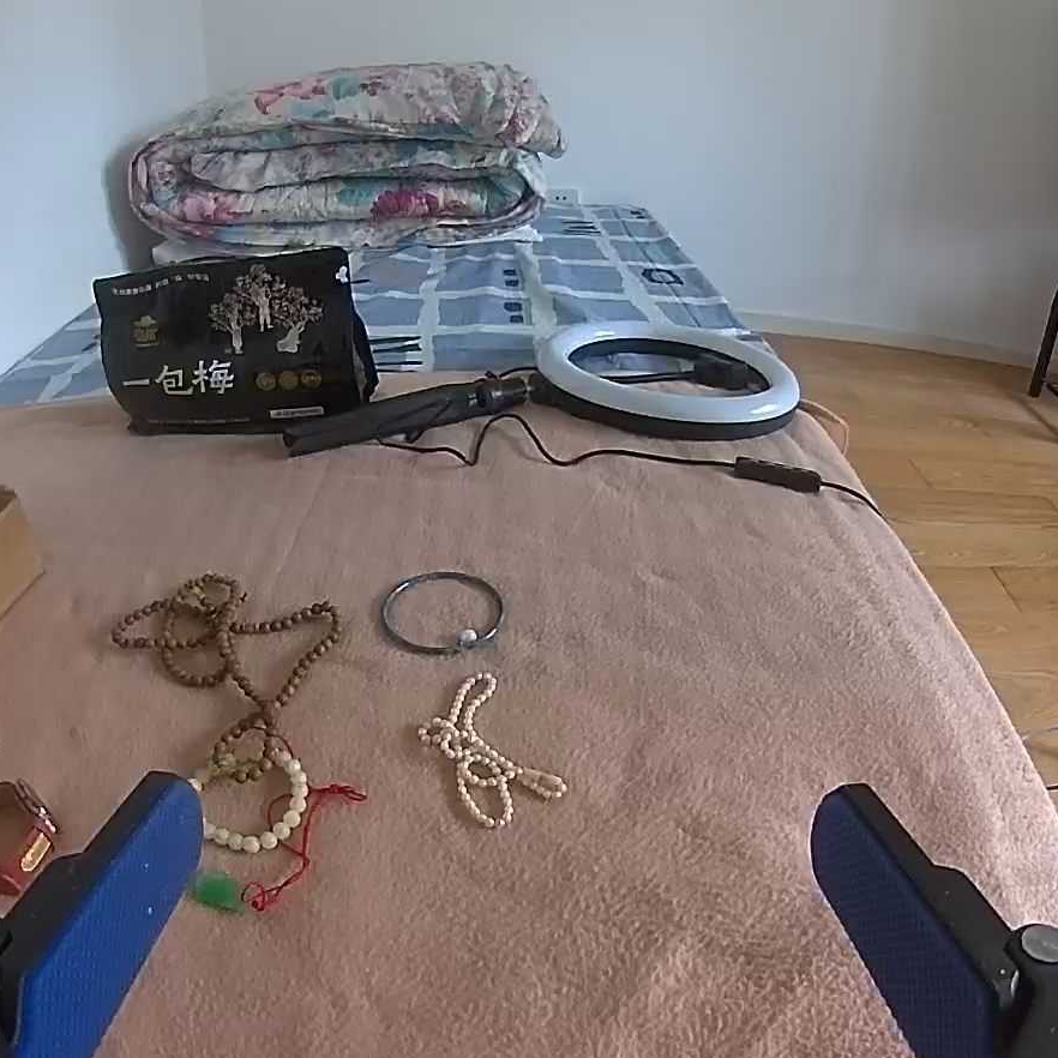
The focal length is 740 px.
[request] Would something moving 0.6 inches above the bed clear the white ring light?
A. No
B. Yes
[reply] A. No
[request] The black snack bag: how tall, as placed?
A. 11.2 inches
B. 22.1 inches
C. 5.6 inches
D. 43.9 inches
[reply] C. 5.6 inches
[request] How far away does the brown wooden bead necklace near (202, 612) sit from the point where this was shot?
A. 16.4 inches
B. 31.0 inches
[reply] A. 16.4 inches
